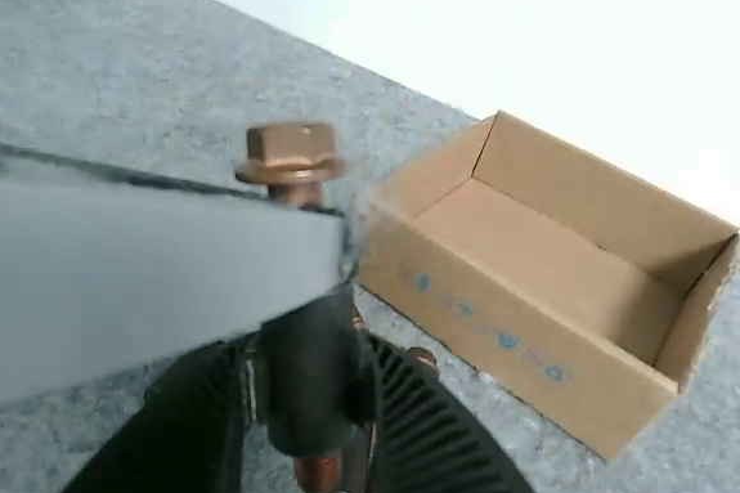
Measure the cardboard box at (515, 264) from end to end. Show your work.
Physical span ≈ 15.0 cm
Edge pixels: (373, 193), (697, 355)
Span in the image = √((697 - 373)² + (355 - 193)²) = 362 px
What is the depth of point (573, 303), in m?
0.315
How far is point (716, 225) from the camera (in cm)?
31.4
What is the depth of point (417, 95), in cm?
48.9
